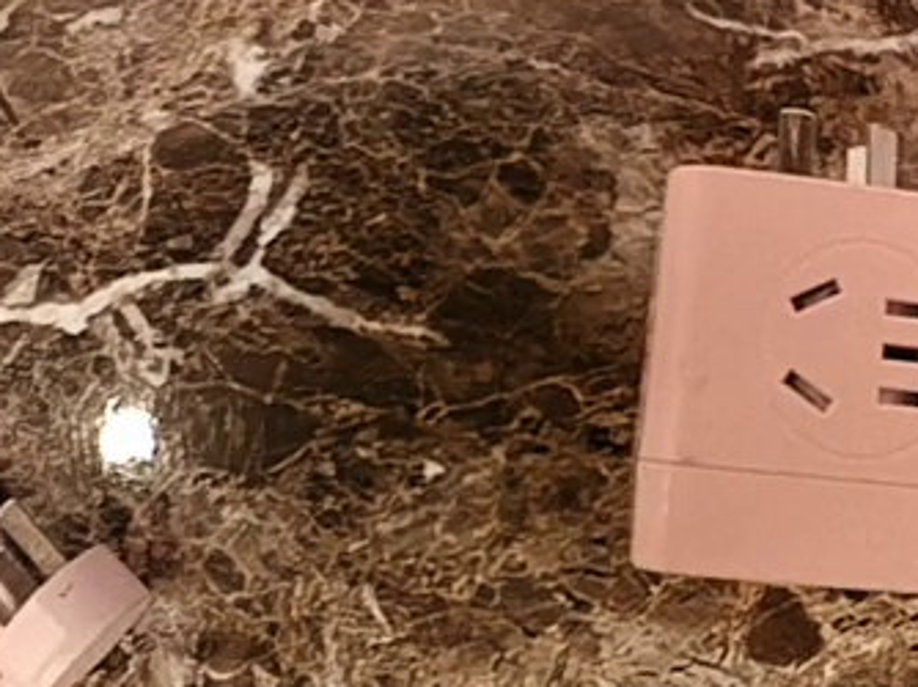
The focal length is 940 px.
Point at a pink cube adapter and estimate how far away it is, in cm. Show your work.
Pixel: (842, 377)
Endpoints: (824, 584), (857, 184)
Size in the image = √((857 − 824)² + (584 − 184)²) = 401 px
True size ≈ 5.7 cm
Depth = focal length × true size / size in the image = 940 × 5.7 / 401 = 13.4 cm
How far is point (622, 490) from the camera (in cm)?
18.8
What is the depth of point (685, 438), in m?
0.130
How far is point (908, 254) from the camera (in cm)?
12.9
